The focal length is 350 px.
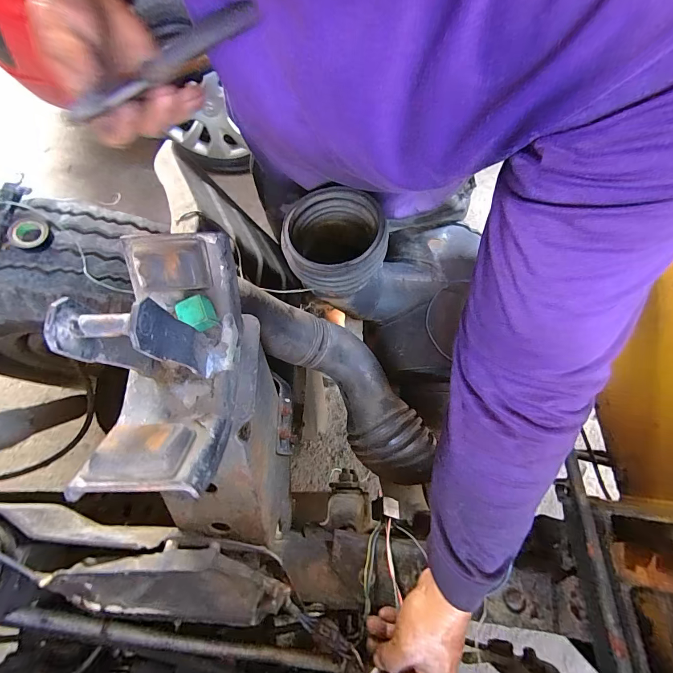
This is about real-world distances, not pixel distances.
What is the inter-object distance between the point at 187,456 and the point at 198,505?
0.566 ft

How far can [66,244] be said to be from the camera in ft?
1.705

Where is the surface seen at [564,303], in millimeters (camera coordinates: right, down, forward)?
(137, -20, 215)

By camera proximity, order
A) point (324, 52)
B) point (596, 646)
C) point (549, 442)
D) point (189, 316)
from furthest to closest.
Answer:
point (596, 646) → point (189, 316) → point (549, 442) → point (324, 52)

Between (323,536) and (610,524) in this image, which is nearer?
(610,524)

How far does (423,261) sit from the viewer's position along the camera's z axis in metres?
0.594

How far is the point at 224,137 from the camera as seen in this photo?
4.246 feet

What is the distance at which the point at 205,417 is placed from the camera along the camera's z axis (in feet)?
0.982

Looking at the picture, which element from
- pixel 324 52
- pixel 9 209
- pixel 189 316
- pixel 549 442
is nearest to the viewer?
pixel 324 52

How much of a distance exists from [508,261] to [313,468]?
3.290 feet

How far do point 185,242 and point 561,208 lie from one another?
0.277 metres

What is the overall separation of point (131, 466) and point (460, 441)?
26.6cm

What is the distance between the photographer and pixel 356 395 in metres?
0.521

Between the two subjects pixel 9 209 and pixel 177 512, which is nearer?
pixel 177 512

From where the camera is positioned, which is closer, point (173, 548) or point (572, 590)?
point (173, 548)

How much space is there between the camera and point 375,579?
46.3cm

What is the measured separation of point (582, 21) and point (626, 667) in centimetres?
52.1

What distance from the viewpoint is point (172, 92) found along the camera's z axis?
0.909 ft

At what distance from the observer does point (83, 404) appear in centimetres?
75.8

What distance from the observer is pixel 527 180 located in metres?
0.195

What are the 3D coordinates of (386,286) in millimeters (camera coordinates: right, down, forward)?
(79, -81, 563)

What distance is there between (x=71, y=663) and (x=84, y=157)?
1636 mm

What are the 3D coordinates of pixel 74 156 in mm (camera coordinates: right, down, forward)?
(-1086, -748, 1413)
